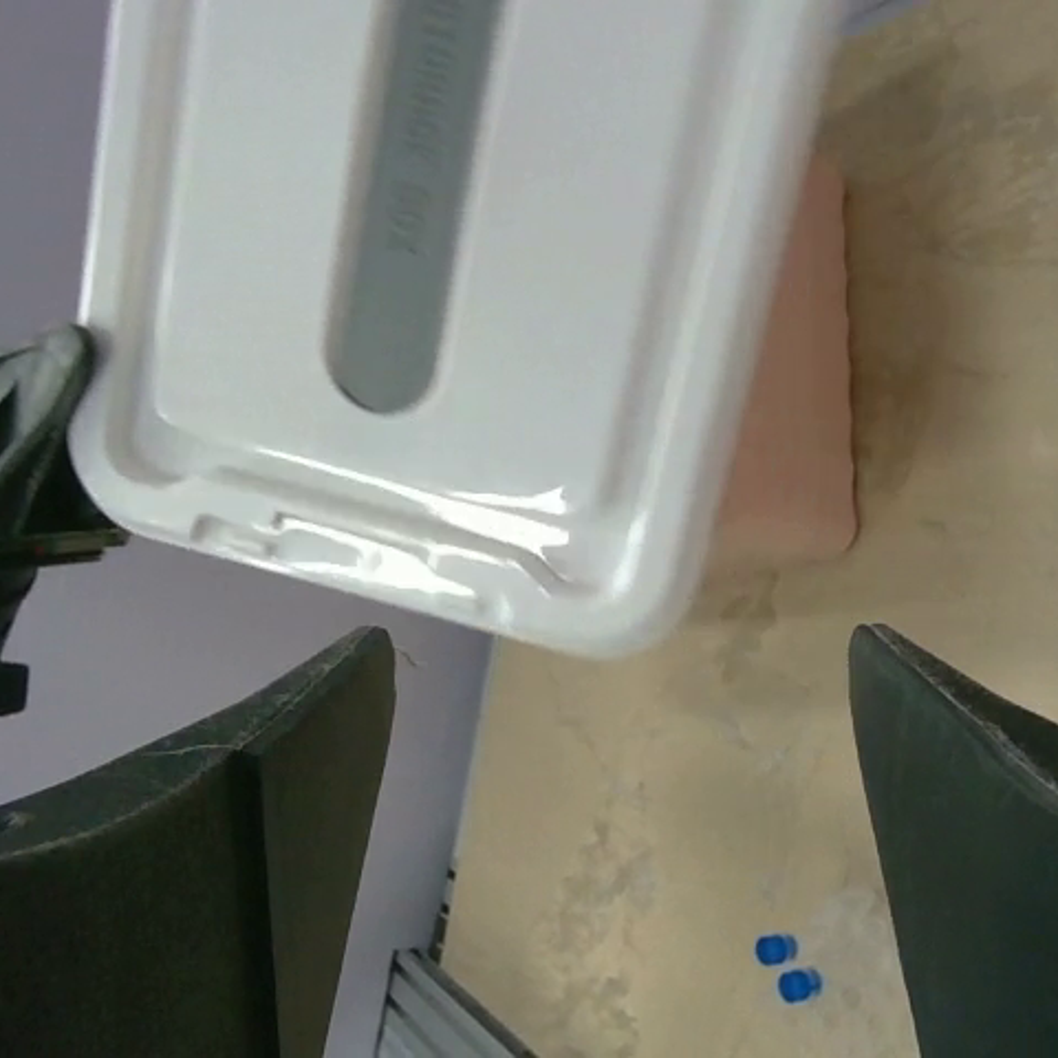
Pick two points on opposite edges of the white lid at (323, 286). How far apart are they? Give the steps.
Physical size ≈ 21.5 cm
Edges: (87, 262), (758, 332)
Size in the image = √((758 − 87)² + (332 − 262)²) = 675 px
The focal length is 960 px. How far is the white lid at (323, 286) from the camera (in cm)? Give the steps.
Distance from the camera = focal length × physical size ÷ size in the image = 960 × 21.5 ÷ 675 = 30.6 cm
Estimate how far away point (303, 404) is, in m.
0.30
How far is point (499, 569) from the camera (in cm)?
29.8
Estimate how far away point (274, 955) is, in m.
0.10
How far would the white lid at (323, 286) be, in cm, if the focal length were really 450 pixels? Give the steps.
Distance from the camera = focal length × physical size ÷ size in the image = 450 × 21.5 ÷ 675 = 14.3 cm
